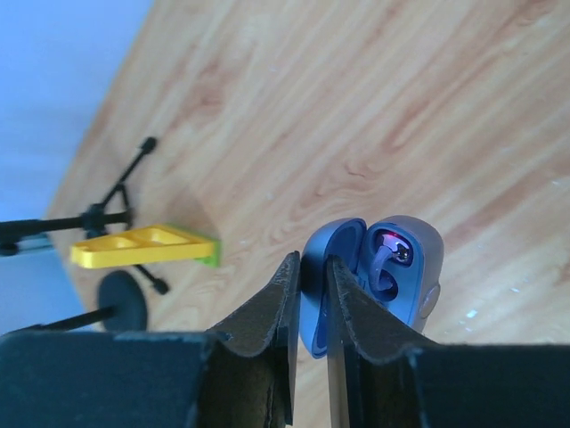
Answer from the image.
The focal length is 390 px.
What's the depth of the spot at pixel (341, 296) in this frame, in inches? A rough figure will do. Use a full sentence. The spot at pixel (341, 296) sits 4 in from the camera.
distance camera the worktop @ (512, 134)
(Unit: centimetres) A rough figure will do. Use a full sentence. In camera coordinates, the worktop @ (512, 134) has a depth of 26 cm.
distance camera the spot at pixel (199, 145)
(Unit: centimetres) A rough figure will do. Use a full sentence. The spot at pixel (199, 145) is at a depth of 46 cm.
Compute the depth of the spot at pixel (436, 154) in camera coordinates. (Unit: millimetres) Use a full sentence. From where the picture was taken, the spot at pixel (436, 154) is about 298 mm away.
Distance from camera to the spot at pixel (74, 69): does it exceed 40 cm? yes
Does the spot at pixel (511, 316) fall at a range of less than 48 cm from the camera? yes
